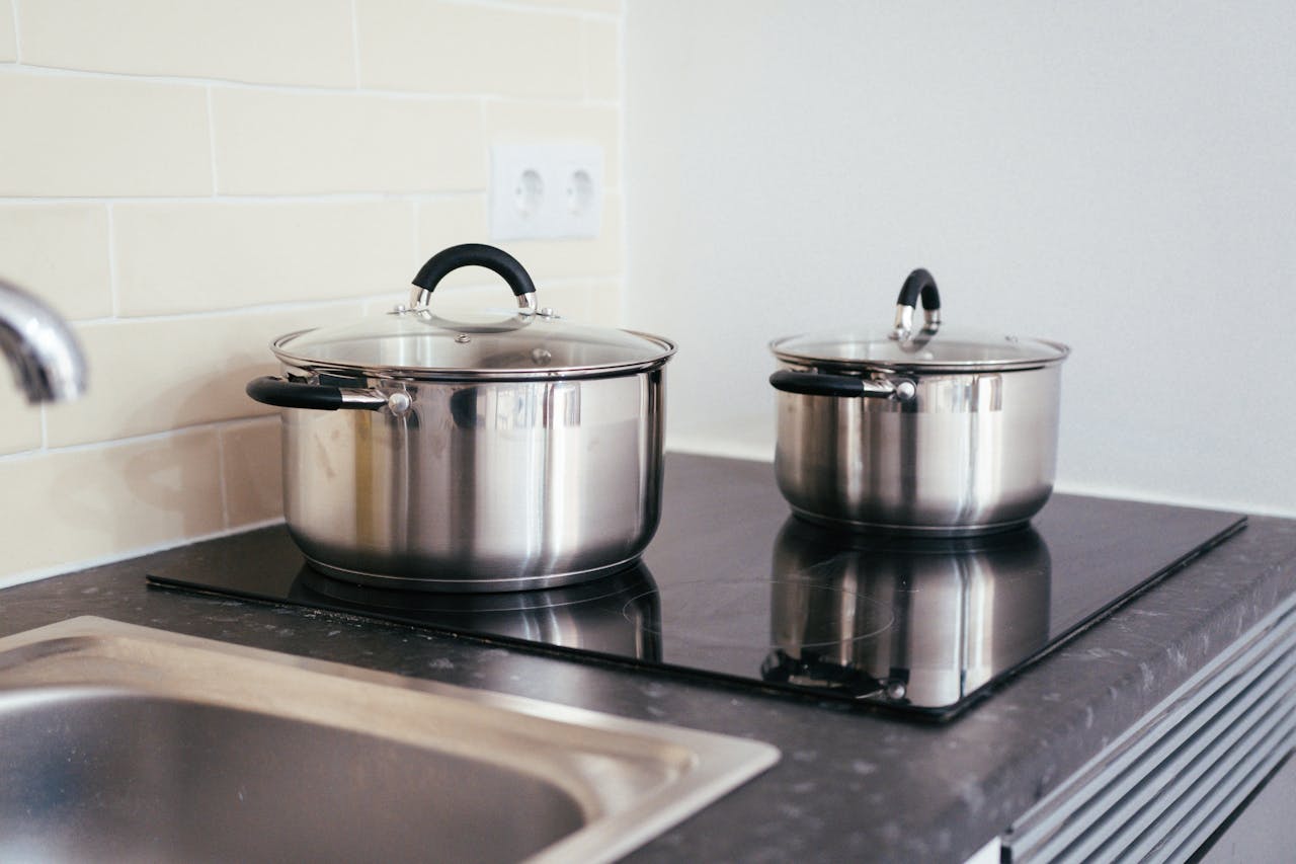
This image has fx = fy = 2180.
Q: The glass lid of large pot seen at x=471, y=333 length? (Unit: centimetres)
A: 25 cm
Q: Would a 10 cm slot accommodate the stainless steel pot seen at x=470, y=443 widthwise?
A: no
Q: How far from the camera would you say the stainless steel pot seen at x=470, y=443 is? (Unit: centimetres)
A: 133 cm
Q: What's the distance from my viewpoint to the black glass cooktop surface seen at x=786, y=595? (Unit: centimetres)
A: 139 cm
